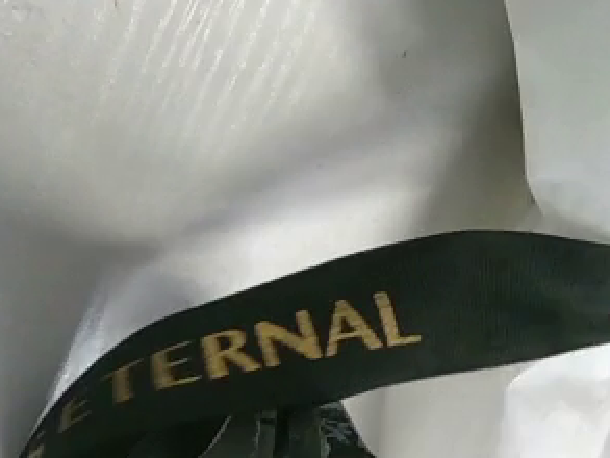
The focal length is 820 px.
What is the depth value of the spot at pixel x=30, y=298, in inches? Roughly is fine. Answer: 5 inches.
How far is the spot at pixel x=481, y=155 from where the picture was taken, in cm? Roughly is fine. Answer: 21 centimetres.
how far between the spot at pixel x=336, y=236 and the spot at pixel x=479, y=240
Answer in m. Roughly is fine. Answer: 0.05 metres.
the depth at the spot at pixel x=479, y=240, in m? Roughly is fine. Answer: 0.14 metres.
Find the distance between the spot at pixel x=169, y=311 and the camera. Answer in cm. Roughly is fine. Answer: 15 centimetres.
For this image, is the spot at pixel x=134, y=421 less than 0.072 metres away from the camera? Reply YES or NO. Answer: NO.
